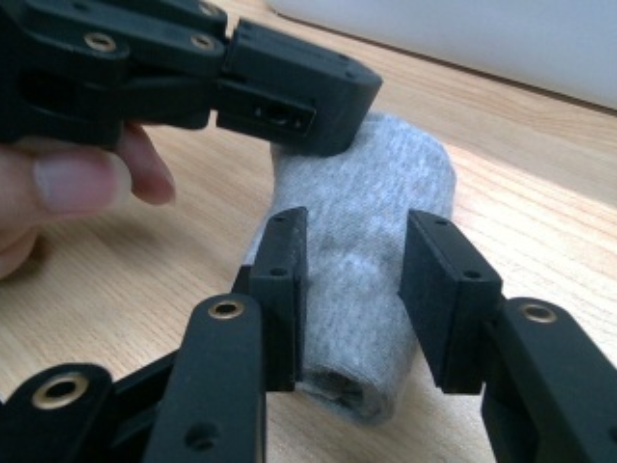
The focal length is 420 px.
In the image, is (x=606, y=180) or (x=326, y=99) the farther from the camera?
(x=606, y=180)

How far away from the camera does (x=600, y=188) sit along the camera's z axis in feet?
0.452

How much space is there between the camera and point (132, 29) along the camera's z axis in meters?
0.082

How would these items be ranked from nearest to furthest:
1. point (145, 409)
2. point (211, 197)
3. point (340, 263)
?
point (145, 409) → point (340, 263) → point (211, 197)

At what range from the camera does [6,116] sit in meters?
0.078

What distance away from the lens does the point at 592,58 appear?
0.144 metres

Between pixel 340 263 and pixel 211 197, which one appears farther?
pixel 211 197

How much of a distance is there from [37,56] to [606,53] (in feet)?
0.547

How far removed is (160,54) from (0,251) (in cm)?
8.6

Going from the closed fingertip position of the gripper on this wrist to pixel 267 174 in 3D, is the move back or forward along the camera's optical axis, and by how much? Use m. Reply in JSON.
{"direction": "forward", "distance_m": 0.054}

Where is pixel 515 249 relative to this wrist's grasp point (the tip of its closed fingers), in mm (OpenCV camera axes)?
(53, -1, 18)

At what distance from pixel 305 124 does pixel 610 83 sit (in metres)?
0.120

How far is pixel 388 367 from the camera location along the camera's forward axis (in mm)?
83

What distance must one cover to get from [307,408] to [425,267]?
0.186 feet

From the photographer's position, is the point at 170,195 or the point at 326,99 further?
the point at 170,195

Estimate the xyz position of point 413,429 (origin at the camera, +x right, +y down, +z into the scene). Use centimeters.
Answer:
(2.7, 5.0, 10.5)

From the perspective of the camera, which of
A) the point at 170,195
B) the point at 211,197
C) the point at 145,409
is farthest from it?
the point at 211,197

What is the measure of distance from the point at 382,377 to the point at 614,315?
7.7 centimetres

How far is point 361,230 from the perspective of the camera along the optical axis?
0.094 m

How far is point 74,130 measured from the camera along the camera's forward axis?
0.080 m

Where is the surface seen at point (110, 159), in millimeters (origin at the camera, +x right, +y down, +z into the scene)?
(-45, -17, 98)

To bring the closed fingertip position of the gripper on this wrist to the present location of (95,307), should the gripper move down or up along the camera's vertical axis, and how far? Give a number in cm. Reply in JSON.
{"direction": "down", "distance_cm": 1.9}

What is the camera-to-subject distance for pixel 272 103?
99mm

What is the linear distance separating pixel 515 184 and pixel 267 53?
0.099 metres

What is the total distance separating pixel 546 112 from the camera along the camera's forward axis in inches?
6.38

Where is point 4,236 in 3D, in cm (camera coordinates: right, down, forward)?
(-8.6, 0.1, 12.1)

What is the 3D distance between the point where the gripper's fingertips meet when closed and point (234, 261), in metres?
0.049
